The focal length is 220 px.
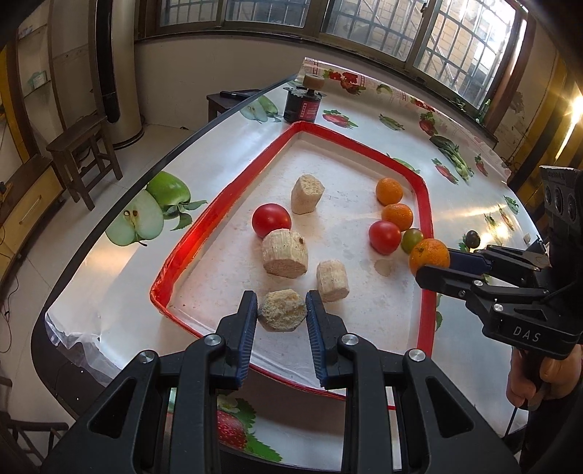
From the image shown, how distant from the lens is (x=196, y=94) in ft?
4.426

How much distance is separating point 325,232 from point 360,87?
548 millimetres

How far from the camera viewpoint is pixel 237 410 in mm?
113

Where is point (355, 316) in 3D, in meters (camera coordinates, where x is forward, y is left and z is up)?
(0.168, -0.062, -0.063)

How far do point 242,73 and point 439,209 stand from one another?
4.773 feet

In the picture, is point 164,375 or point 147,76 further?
point 147,76

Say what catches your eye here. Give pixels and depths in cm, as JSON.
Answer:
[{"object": "pale chunk", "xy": [282, 311], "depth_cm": 11.3}]

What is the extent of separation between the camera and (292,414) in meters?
0.117

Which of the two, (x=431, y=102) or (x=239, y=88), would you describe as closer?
(x=431, y=102)

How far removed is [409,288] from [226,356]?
0.191 meters

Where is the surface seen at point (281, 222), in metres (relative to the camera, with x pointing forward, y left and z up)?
(0.180, -0.001, 0.013)

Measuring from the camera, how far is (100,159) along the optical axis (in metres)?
1.111

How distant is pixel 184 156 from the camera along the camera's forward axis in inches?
8.52

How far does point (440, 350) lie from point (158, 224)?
294 millimetres

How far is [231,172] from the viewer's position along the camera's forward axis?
0.241 meters

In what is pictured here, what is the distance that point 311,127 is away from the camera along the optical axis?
295 millimetres

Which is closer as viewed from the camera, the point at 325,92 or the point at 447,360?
the point at 447,360

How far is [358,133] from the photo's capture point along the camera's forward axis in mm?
379
